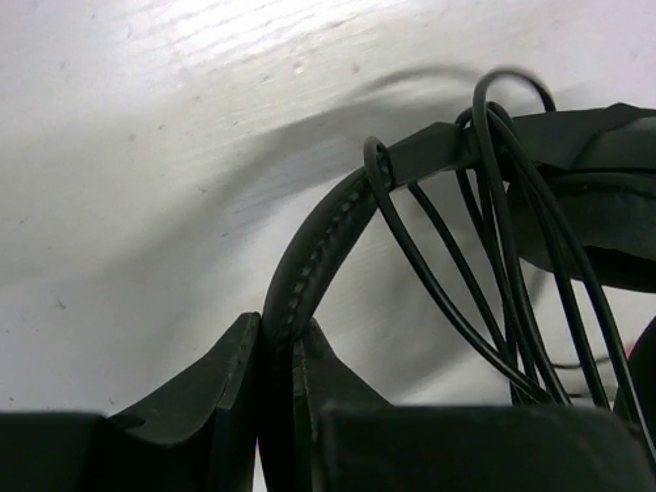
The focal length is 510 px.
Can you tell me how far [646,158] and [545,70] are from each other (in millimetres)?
81

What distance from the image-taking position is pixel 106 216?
0.159 meters

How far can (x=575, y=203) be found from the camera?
14.7 centimetres

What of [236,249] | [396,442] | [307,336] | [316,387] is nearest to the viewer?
[396,442]

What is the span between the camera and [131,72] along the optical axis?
14.7 centimetres

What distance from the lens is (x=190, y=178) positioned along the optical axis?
16.5 cm

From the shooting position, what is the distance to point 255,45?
0.158 m

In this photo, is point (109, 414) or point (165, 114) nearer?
point (165, 114)

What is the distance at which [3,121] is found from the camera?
0.452 ft

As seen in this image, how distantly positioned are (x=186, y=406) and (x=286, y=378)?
0.132 ft

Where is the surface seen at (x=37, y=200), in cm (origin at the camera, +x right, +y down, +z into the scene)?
(-8.8, -1.4, 14.9)

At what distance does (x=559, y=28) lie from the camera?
20.0cm

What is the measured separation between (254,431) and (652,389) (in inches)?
5.55

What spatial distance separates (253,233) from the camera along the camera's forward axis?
0.596 feet

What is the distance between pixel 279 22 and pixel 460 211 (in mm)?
104

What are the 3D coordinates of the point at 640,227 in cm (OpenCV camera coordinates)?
(8.3, -0.5, 13.9)

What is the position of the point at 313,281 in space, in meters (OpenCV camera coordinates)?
(-0.004, 0.008, 0.122)

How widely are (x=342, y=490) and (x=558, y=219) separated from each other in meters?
0.130

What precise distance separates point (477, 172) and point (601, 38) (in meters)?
0.106

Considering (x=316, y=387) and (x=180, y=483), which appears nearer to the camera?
(x=180, y=483)

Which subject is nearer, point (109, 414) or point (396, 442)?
point (396, 442)

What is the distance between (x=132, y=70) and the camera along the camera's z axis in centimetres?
14.6

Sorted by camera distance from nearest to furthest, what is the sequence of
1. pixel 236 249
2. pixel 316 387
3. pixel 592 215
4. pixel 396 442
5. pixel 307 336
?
pixel 396 442
pixel 316 387
pixel 307 336
pixel 592 215
pixel 236 249
